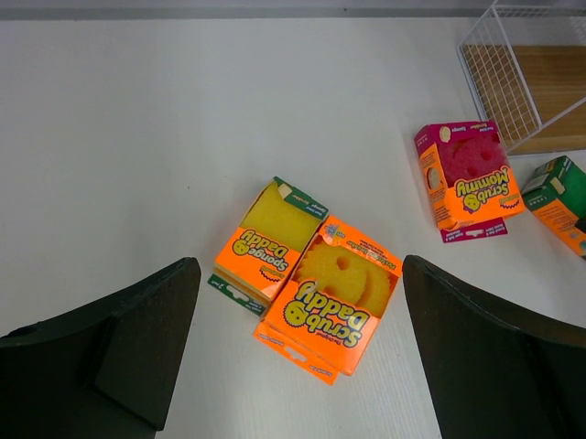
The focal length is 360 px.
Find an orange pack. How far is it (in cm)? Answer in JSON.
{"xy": [320, 324], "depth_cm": 35.8}
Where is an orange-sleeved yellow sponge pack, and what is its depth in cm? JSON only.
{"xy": [255, 264], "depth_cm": 35.5}
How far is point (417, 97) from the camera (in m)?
0.522
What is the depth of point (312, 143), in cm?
46.6
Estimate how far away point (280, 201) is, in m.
0.384
